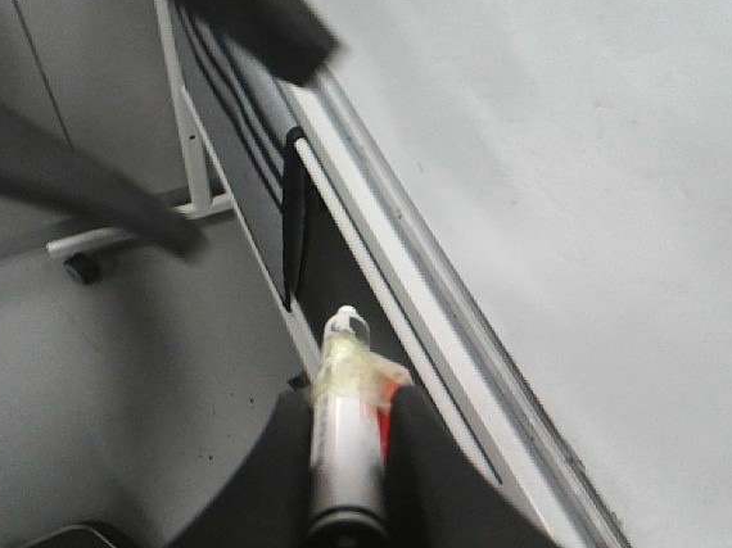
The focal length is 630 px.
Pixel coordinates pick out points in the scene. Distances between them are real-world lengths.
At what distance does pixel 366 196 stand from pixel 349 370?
27.5cm

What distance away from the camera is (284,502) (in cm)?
7.6

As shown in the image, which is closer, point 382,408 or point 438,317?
point 382,408

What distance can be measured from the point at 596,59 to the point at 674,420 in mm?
114

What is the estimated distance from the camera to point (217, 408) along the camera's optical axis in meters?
1.140

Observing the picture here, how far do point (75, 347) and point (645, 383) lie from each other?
3.820 ft

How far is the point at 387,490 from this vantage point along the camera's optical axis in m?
0.093

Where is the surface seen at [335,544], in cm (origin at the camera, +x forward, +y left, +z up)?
(7.9, 0.4, -3.4)

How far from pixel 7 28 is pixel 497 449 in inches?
32.44

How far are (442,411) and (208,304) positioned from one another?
37.18 inches

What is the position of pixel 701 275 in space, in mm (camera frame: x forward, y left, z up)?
(175, -92, 0)

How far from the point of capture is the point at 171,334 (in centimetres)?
121.2

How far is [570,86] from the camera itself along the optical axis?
7.79 inches

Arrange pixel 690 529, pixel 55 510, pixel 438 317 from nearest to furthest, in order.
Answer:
pixel 690 529 < pixel 438 317 < pixel 55 510

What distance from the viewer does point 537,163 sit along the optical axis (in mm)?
224

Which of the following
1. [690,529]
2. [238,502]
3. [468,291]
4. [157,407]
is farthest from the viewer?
[157,407]

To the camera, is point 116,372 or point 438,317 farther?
point 116,372

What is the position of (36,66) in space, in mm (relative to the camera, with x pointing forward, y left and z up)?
(870, 458, 289)

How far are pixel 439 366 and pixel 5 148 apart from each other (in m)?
0.270

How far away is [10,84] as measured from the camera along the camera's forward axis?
2.891 feet

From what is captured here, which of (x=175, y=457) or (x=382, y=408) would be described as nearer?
(x=382, y=408)

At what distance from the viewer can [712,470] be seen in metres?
0.194

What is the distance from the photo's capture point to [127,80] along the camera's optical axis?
3.120 feet
